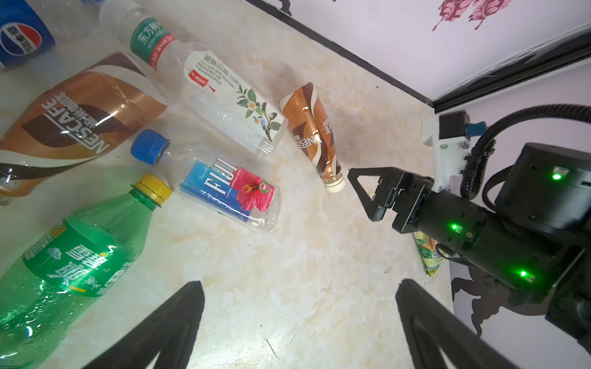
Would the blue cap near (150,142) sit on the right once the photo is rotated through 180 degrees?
yes

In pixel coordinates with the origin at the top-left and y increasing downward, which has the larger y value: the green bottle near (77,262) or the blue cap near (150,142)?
the green bottle

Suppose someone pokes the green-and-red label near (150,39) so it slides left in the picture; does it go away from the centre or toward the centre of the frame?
away from the centre

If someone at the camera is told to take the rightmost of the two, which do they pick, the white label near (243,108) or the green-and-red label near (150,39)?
the white label

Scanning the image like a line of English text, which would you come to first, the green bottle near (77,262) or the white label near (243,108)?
the green bottle

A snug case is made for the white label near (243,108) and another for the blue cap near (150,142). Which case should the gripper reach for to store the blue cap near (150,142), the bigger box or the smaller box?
the smaller box

